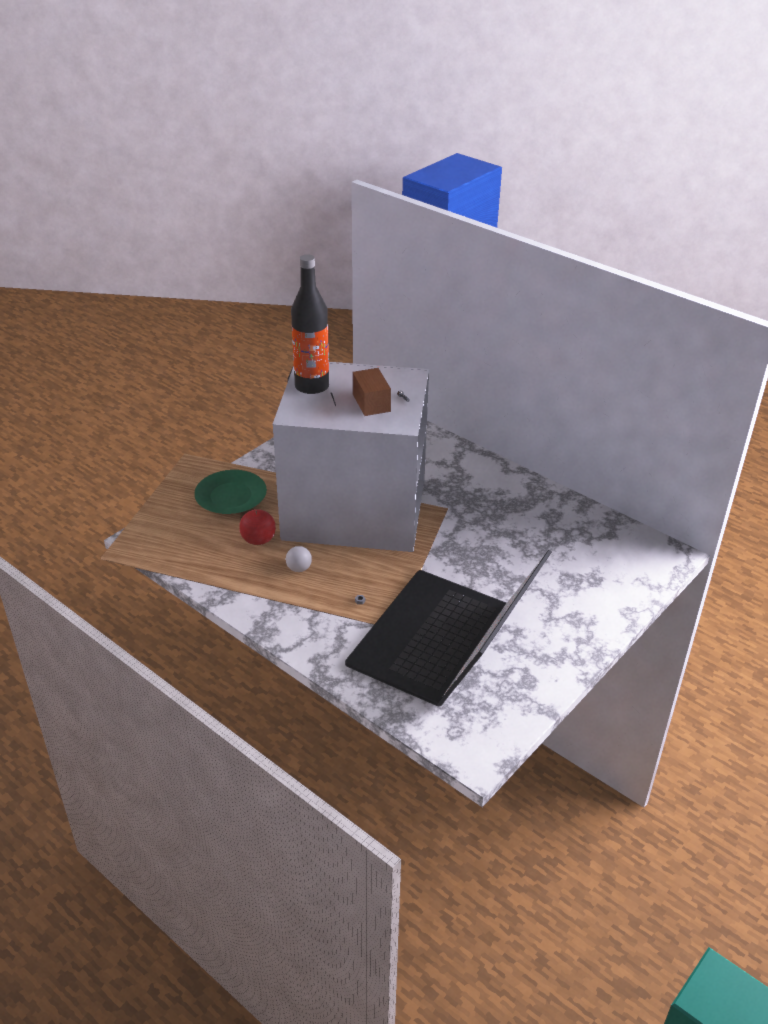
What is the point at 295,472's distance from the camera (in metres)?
2.264

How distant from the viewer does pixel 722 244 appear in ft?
15.696

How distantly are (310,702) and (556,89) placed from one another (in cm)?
282.4

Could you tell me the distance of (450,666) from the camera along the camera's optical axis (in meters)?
2.081

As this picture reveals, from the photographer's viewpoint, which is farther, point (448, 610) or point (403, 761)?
point (403, 761)

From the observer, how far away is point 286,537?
238.5 cm

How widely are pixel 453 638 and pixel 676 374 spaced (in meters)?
0.723

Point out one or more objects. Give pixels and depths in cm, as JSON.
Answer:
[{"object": "bottle", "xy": [310, 333], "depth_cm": 219.1}, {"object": "plate", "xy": [230, 491], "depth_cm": 252.3}]

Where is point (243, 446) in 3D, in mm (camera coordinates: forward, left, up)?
(4293, 574, 267)

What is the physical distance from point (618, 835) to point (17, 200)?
4007mm

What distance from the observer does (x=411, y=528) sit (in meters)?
2.323

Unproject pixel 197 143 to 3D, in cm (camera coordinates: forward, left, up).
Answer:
(476.3, 84.5, 167.0)

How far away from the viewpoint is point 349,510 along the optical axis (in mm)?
2312

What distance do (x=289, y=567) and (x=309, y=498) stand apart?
0.157 meters

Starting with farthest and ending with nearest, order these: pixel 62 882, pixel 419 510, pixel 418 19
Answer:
pixel 418 19, pixel 62 882, pixel 419 510

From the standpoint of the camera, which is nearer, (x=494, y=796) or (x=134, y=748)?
(x=134, y=748)

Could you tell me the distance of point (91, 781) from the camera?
8.031ft

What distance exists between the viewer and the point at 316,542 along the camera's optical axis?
2.383m
